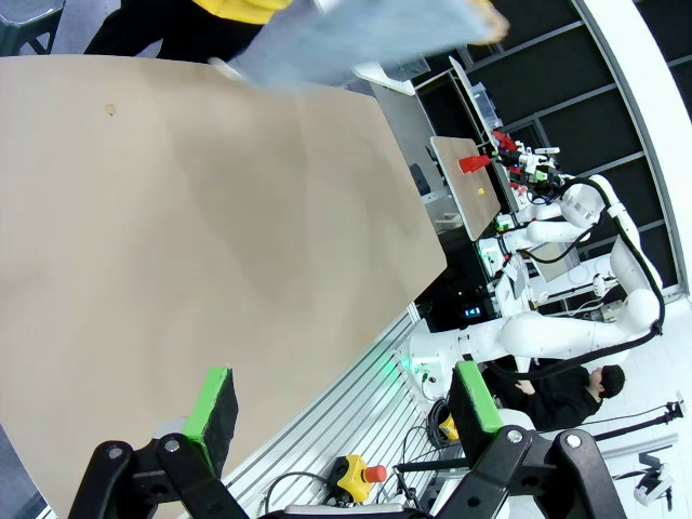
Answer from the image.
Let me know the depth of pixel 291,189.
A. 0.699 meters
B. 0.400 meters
A.
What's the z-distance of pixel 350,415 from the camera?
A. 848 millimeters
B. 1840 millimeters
A.
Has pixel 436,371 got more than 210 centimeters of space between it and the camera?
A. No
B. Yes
A.
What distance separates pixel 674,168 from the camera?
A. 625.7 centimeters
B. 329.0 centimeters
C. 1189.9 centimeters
B.
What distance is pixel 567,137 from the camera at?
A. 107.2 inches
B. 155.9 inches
B.
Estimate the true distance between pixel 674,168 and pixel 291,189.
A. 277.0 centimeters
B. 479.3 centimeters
B.
